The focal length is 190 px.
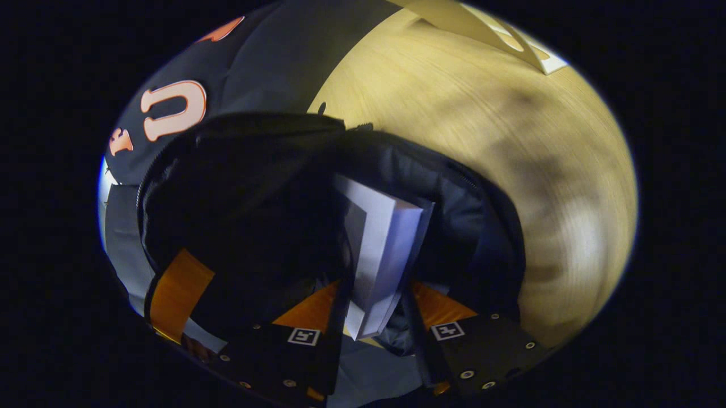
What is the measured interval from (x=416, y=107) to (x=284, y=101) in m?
0.49

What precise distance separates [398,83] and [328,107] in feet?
0.80

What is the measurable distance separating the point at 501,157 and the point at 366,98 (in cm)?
24.9

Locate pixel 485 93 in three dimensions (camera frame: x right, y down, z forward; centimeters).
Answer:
(11.8, -12.7, 11.0)

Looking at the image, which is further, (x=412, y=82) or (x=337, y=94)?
(x=337, y=94)

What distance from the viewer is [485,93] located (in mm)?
110

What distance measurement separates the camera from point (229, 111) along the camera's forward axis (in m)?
0.37

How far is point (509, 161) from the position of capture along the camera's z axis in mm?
111

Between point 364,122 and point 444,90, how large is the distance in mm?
152

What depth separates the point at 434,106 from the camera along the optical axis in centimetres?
16.4

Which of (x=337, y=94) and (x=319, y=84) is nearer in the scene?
(x=337, y=94)

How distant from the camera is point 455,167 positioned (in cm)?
13.1

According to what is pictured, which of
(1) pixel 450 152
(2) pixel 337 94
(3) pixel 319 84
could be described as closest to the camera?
(1) pixel 450 152

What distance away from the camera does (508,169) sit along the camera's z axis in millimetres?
113

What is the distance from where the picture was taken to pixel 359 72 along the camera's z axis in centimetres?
27.4

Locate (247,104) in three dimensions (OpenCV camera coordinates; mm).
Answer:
(-364, -368, 383)

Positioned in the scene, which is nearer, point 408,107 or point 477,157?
point 477,157

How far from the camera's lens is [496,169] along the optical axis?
123mm

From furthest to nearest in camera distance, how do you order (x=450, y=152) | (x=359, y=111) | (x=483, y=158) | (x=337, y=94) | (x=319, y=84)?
1. (x=319, y=84)
2. (x=337, y=94)
3. (x=359, y=111)
4. (x=450, y=152)
5. (x=483, y=158)

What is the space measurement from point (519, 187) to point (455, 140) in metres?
0.08

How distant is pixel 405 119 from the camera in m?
0.20

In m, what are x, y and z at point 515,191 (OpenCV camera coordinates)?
(0.124, -0.016, 0.109)

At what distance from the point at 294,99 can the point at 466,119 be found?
0.55 m
